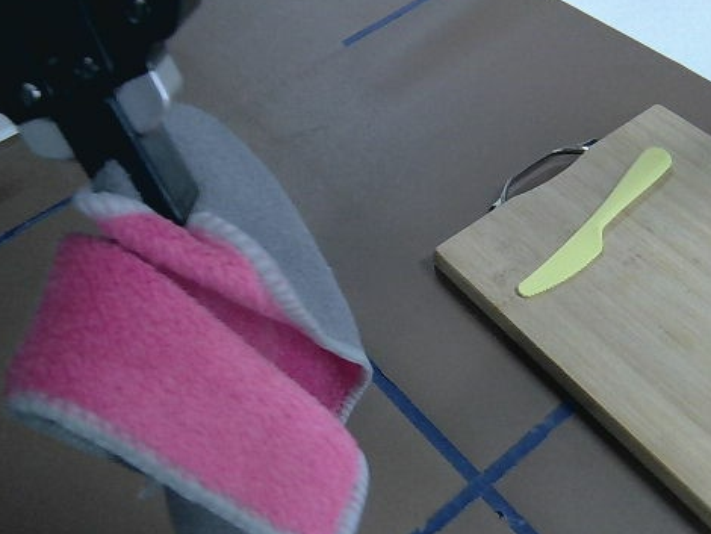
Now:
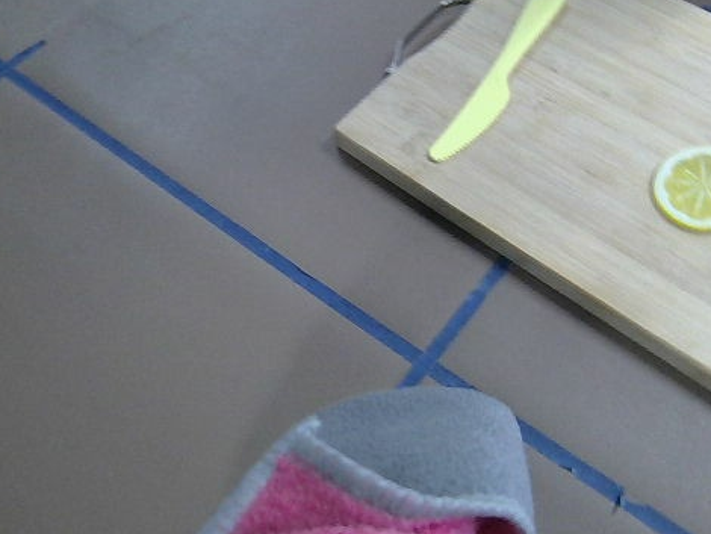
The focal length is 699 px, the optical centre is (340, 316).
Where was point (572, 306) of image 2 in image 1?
[631, 459]
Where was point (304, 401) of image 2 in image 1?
hidden
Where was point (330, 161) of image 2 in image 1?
[427, 278]
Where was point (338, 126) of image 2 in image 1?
[438, 248]
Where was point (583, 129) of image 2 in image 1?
[669, 291]
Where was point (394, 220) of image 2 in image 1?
[474, 343]
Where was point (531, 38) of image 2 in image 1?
[633, 198]
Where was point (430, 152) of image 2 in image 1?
[518, 286]
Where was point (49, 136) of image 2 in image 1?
hidden
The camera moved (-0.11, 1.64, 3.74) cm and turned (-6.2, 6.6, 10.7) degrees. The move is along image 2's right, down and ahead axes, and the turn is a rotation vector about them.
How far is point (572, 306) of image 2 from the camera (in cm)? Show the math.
Match in image 1: (631, 459)
Lens distortion: small
With the camera's turn undone = (631, 459) rotated by (6.2, -6.6, -10.7) degrees = (551, 332)
Shift in y = 332 - 306 = 26 px
Pixels from centre = 332 - 316 = 16 px
Depth = (focal length · move down - pixels from centre · move ahead) / shift = (699 · 1.64 - 16 · 3.74) / 26 = (1146.36 - 59.84) / 26 = 1086.52 / 26 = 41.8 cm
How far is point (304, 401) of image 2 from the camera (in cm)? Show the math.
Match in image 1: hidden, so can't triangulate
Depth by eye ≈ 40.4 cm
